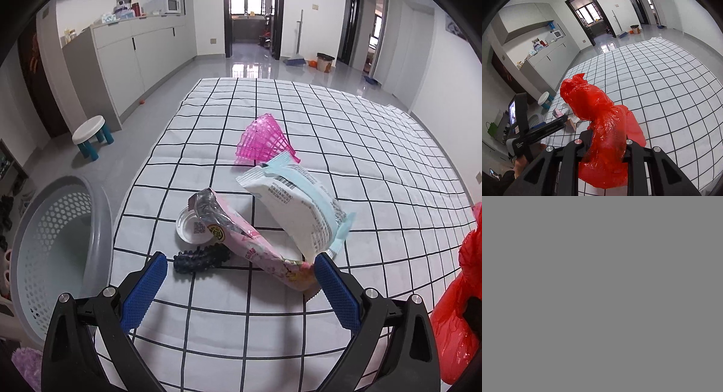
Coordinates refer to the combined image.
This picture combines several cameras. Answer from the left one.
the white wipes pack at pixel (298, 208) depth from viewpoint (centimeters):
13.6
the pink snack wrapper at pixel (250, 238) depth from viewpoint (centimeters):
12.8
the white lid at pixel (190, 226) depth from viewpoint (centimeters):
16.8
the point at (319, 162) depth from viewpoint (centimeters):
22.0
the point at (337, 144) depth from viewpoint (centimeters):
24.4
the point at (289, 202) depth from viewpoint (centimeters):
13.8
